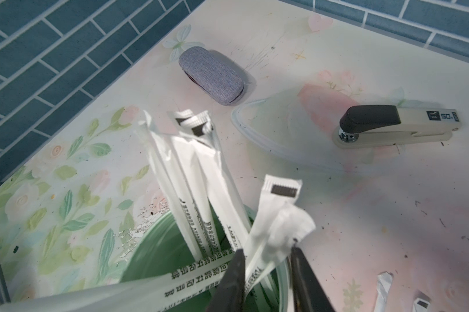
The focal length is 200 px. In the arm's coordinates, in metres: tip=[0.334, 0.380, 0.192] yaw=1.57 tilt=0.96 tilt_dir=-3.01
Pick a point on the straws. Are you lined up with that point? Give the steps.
Straws: at (192, 181)
Going straight down, the gripper lands at: (289, 255)
Error right in the picture ≈ -0.037 m
Error up in the picture ≈ 0.033 m
Picture right, in the arm's axes = (cos(yaw), sin(yaw)) = (cos(1.57), sin(1.57)) = (0.001, 1.000)
Picture up, in the arm's axes = (-sin(yaw), cos(yaw)) = (-1.000, 0.001)
Move = error right · picture right + error up · picture up = -0.037 · (0.001, 1.000) + 0.033 · (-1.000, 0.001) = (-0.033, -0.037) m
Target = tip + move = (0.334, 0.380) + (-0.033, -0.037) = (0.301, 0.343) m
Length of the move = √((-0.033)² + (-0.037)²) = 0.050 m
Lined up (within 0.02 m)? 0.050 ≥ 0.02, so no
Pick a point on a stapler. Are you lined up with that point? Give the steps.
Stapler: at (394, 124)
Going straight down, the gripper lands at: (289, 255)
Error right in the picture ≈ 0.141 m
Error up in the picture ≈ 0.136 m
Picture right, in the arm's axes = (cos(yaw), sin(yaw)) = (cos(1.57), sin(1.57)) = (0.001, 1.000)
Picture up, in the arm's axes = (-sin(yaw), cos(yaw)) = (-1.000, 0.001)
Move = error right · picture right + error up · picture up = 0.141 · (0.001, 1.000) + 0.136 · (-1.000, 0.001) = (-0.136, 0.141) m
Target = tip + move = (0.334, 0.380) + (-0.136, 0.141) = (0.198, 0.521) m
Length of the move = √((-0.136)² + 0.141²) = 0.196 m
Lined up (within 0.02 m)? 0.196 ≥ 0.02, so no
